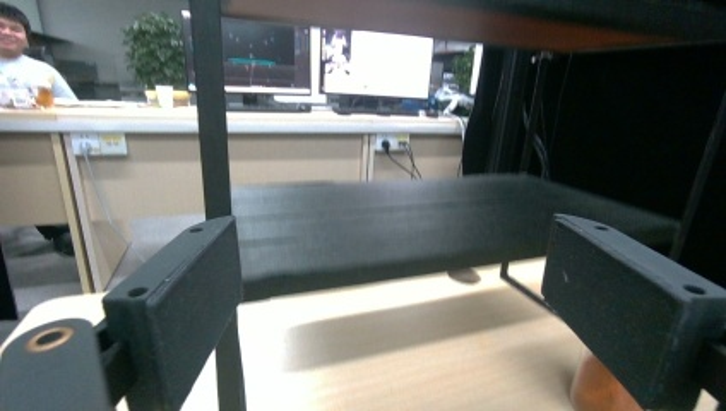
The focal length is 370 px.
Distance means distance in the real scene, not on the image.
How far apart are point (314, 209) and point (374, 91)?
1.82m

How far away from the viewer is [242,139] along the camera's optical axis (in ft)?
4.83

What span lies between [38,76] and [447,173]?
190.7 cm

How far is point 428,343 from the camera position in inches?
15.45

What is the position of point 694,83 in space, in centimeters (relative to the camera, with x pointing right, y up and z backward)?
(86.8, 32.4, -96.8)

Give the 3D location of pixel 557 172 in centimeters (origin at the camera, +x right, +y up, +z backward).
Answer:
(72.1, 12.9, -137.4)

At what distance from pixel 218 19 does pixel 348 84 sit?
1903mm

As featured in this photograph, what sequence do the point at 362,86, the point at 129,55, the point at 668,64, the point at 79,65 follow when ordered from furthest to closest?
the point at 79,65 → the point at 129,55 → the point at 362,86 → the point at 668,64

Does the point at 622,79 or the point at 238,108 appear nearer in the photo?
the point at 622,79

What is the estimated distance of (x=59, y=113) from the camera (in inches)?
48.51

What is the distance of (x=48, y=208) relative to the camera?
131.1 centimetres

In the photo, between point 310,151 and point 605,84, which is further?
point 310,151

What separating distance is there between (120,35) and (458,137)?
3977 mm

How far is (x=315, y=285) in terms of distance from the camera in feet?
0.72

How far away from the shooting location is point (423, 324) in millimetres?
424

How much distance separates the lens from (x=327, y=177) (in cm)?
166.5

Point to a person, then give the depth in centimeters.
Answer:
[26, 59], 162.5 centimeters

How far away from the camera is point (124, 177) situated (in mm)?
1365
